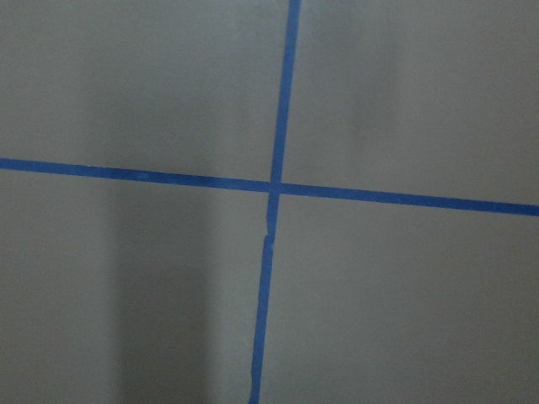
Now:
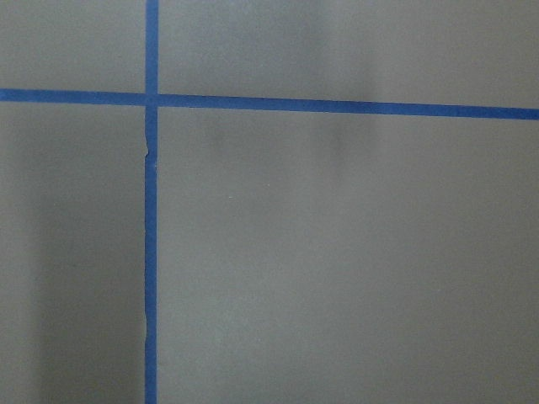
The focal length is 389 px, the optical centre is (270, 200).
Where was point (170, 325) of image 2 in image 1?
[272, 385]
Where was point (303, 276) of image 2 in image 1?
[395, 354]
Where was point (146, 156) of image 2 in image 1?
[265, 236]
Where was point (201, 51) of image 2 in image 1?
[323, 148]
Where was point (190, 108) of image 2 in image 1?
[308, 196]
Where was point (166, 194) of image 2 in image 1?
[280, 270]
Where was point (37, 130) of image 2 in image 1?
[176, 207]
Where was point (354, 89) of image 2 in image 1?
[458, 189]
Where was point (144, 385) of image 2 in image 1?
out of view
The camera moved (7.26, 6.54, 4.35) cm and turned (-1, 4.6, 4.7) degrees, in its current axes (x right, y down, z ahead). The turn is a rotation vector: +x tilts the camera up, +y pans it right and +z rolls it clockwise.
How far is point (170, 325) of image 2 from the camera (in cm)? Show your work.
Same point in image 1: (272, 385)
Lens distortion: small
Without the rotation = (272, 385) rotated by (1, -4.6, -4.7) degrees = (256, 377)
Disparity in x = 256 - 170 = 86 px
Pixels from centre = 256 - 270 = -14 px
Depth = (focal length * move right - pixels from centre * move ahead) / disparity = (389 * 7.26 - (-14) * 4.35) / 86 = (2824.14 - (-60.9)) / 86 = 2885.04 / 86 = 33.5 cm
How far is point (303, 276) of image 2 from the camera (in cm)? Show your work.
Same point in image 1: (395, 354)
Lens distortion: small
Without the rotation = (395, 354) rotated by (1, -4.6, -4.7) degrees = (372, 334)
Disparity in x = 372 - 303 = 69 px
Pixels from centre = 372 - 270 = 102 px
Depth = (focal length * move right - pixels from centre * move ahead) / disparity = (389 * 7.26 - 102 * 4.35) / 69 = (2824.14 - 443.7) / 69 = 2380.44 / 69 = 34.5 cm
